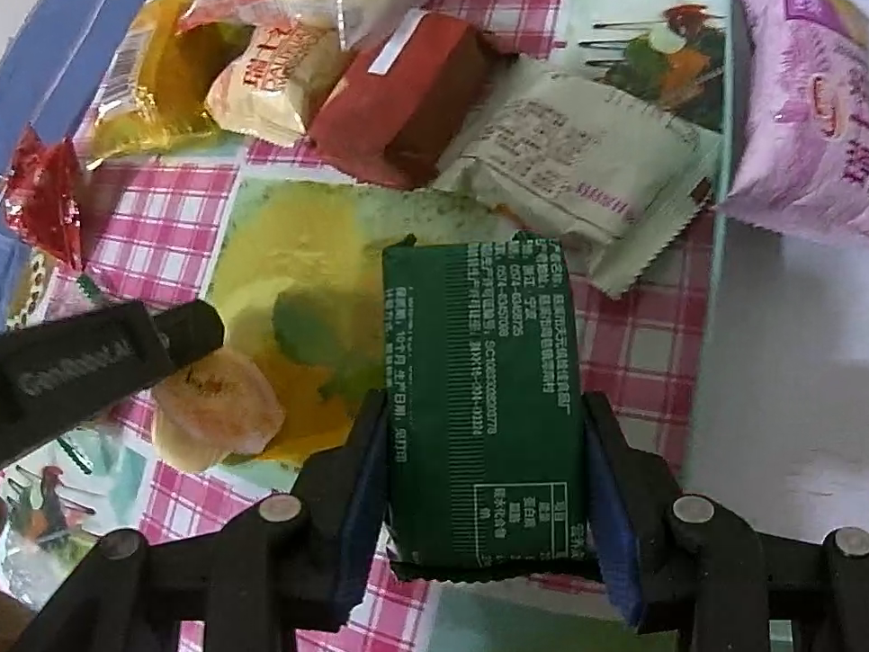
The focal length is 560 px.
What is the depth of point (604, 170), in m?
0.155
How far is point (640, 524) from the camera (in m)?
0.074
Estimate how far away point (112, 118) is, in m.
0.204
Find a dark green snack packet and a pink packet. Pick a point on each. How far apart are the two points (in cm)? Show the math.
Dark green snack packet: pixel (480, 349), depth ≈ 10.8 cm
Pink packet: pixel (810, 174), depth ≈ 11.7 cm
Offset across the image ≈ 8.9 cm
Depth offset = 11.7 − 10.8 = 0.9 cm
Total distance = √(offset across the image² + depth offset²) = √(8.9² + 0.9²) = 8.9 cm
